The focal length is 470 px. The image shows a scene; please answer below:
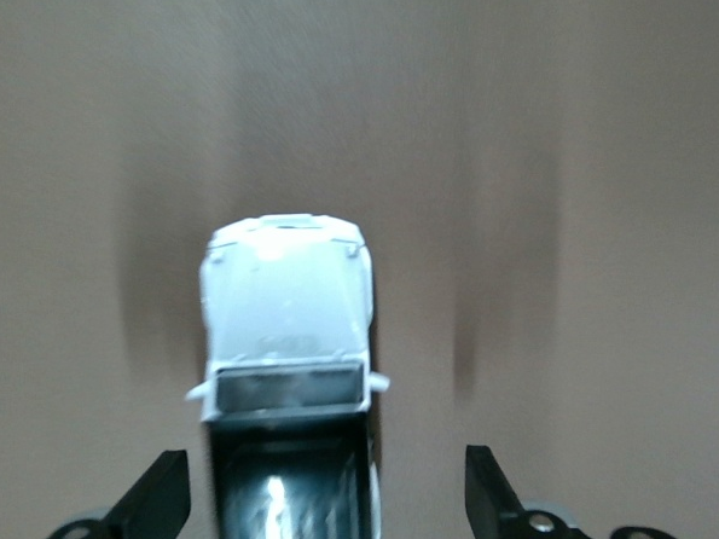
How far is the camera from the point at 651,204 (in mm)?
174

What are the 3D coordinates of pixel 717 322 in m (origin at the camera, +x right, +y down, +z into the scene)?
(0.140, 0.021, 0.181)

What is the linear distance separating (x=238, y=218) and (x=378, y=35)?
7.8cm

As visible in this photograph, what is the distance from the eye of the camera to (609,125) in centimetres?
16.9

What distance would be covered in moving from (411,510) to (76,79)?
0.20 metres

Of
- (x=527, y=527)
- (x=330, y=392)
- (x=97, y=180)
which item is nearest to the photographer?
(x=527, y=527)

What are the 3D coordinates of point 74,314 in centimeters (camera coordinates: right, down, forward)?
(-9.9, 1.6, 16.1)

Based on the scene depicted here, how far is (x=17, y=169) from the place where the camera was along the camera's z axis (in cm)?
15.4

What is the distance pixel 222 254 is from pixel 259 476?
6.5cm

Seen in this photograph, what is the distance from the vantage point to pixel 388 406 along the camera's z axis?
6.86 inches

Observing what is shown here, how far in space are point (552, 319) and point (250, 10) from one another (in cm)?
15.2

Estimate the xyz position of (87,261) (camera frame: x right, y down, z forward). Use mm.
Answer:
(-93, -3, 160)

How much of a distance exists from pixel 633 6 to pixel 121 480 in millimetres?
250

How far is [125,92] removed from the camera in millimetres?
154

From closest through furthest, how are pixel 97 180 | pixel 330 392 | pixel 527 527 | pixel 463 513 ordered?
pixel 527 527 < pixel 330 392 < pixel 97 180 < pixel 463 513

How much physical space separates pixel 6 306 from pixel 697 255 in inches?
9.91

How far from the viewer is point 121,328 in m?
0.16

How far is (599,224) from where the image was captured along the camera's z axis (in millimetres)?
173

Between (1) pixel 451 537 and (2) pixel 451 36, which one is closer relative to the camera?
(2) pixel 451 36

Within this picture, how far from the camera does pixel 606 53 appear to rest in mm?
166

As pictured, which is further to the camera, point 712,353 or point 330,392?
point 712,353

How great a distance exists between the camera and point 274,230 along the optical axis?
0.15m

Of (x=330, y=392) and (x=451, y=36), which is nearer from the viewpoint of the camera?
(x=330, y=392)
